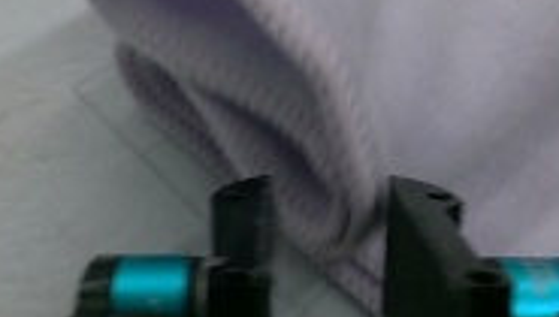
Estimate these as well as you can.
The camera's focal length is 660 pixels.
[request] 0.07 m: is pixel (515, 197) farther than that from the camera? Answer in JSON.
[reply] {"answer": true}
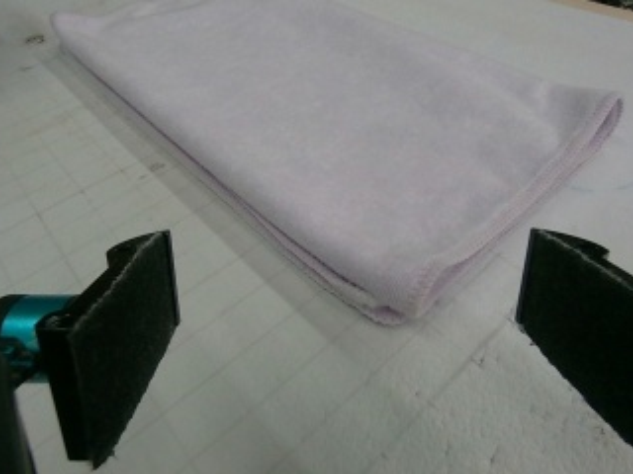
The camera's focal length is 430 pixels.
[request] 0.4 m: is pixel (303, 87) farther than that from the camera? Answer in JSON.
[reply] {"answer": false}
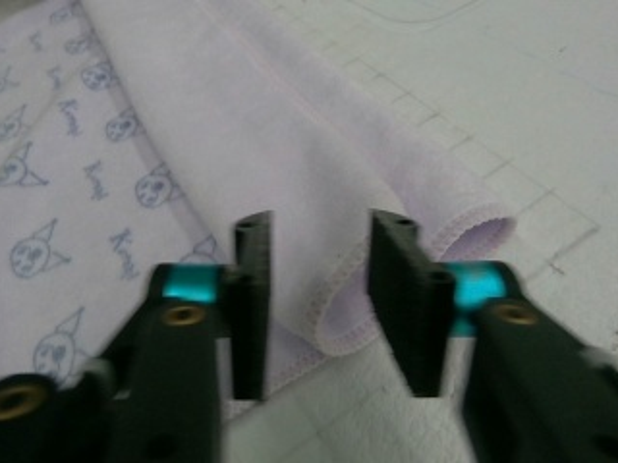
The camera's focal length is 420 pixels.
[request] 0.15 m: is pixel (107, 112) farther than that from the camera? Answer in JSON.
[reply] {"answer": true}
